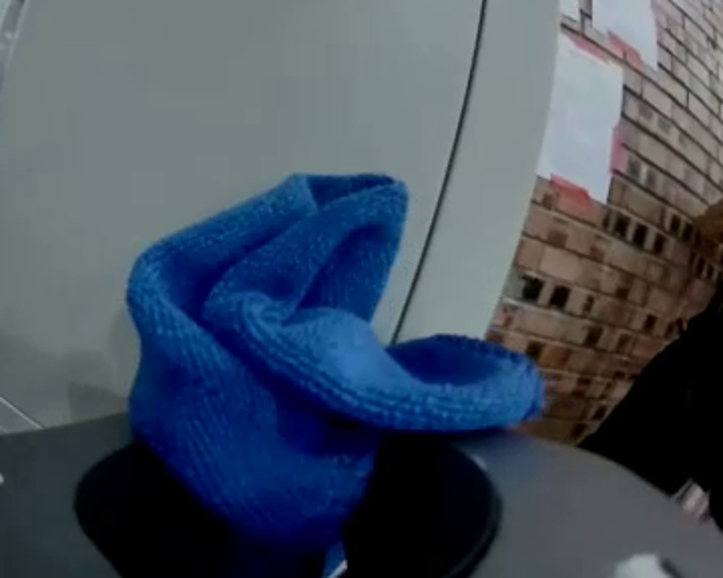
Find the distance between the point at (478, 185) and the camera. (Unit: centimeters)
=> about 8.7 cm
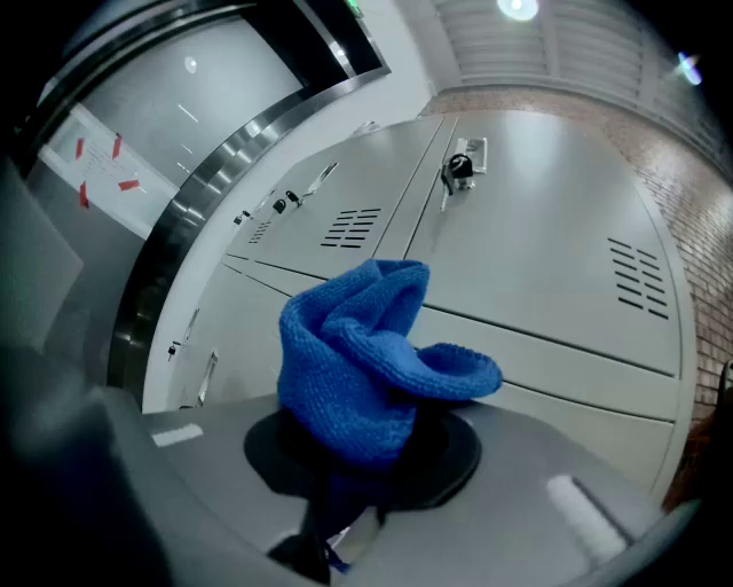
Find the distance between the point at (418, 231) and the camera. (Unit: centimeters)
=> about 15.0 cm
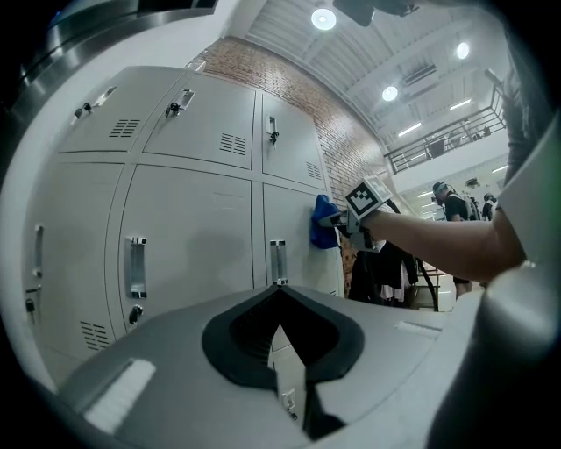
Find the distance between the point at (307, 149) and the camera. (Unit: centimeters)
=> about 47.2 cm
